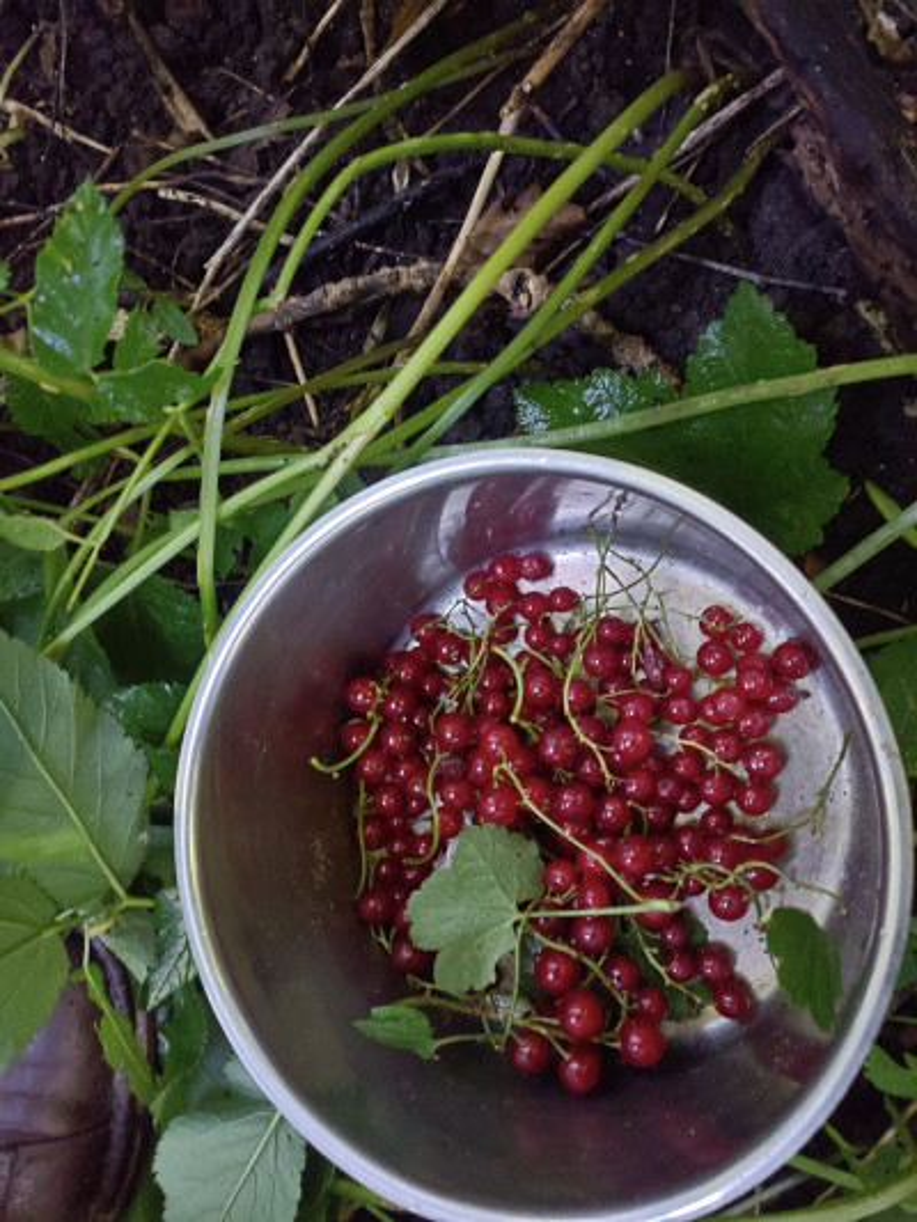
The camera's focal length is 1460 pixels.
Which item takes up more length in the real world, the currant leaf near (475, 906) or the green leaf near (727, 439)?
green leaf

Planning a pinch grasp on the dry stick near (698, 136): how wide is it, in meters?
0.003

What distance is the green leaf near (727, 439) from the camera at, in meters?
0.344

Find the distance between the brown dead leaf near (507, 225) and the camera. Measure in meters.
0.389

Judging by the image, how wide do you think the brown dead leaf near (507, 225) is, in meters?
0.017

What depth would a depth sensor at the camera report for the currant leaf near (475, 906), in meters?
0.325

